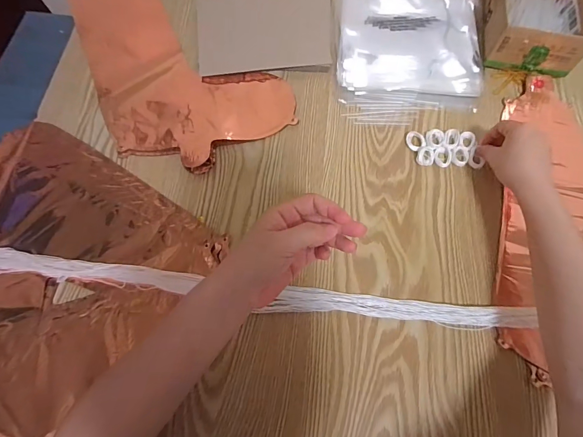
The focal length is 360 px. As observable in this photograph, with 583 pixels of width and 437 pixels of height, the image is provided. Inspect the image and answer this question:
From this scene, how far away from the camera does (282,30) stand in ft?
1.830

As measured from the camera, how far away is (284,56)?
54.4 cm

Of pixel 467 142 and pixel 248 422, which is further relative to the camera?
pixel 467 142

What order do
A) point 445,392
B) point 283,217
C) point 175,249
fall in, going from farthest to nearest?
1. point 175,249
2. point 445,392
3. point 283,217

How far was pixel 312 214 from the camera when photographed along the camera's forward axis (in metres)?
0.313

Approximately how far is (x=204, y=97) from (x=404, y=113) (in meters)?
0.286

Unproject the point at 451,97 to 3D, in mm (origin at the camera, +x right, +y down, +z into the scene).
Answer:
(234, -177, 499)

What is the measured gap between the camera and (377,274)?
1.368 feet

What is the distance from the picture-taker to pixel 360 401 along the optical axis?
1.213 feet

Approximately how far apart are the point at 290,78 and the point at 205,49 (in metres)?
0.137

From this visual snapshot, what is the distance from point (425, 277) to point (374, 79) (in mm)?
293

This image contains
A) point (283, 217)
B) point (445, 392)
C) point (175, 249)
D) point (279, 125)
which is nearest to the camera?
point (283, 217)

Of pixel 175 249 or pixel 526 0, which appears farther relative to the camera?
pixel 526 0

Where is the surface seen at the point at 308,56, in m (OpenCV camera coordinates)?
(0.027, -0.245, 0.538)

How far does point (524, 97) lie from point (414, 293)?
0.345 m

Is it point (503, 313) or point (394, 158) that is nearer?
point (503, 313)

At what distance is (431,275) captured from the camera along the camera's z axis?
16.24 inches

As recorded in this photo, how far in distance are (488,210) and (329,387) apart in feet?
0.961

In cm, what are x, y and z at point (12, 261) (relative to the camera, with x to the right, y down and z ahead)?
(-31.7, 5.0, 43.9)

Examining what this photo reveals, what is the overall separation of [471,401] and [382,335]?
11.3 cm

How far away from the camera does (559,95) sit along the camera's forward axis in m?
0.492

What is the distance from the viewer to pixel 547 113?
0.481 metres

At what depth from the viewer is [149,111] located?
51.6 cm
